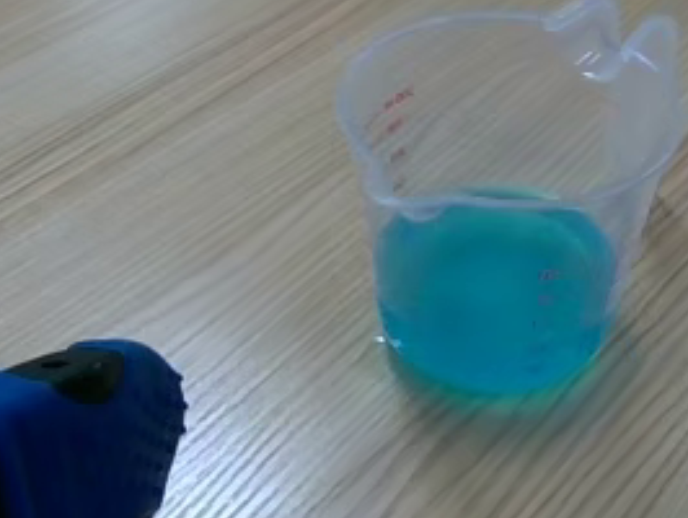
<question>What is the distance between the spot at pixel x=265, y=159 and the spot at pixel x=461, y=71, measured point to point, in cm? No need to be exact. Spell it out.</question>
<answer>eleven centimetres</answer>
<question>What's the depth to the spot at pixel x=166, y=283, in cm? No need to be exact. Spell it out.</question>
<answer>thirty-six centimetres</answer>
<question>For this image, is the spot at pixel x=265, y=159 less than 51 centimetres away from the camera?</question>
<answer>yes</answer>
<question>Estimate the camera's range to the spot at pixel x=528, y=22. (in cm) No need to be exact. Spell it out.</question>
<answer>thirty-one centimetres</answer>
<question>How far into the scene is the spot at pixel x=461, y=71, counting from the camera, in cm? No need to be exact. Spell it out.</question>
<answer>thirty-two centimetres</answer>
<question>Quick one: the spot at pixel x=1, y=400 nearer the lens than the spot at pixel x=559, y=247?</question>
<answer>yes</answer>
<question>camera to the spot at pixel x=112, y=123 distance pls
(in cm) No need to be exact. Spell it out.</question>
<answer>forty-three centimetres</answer>
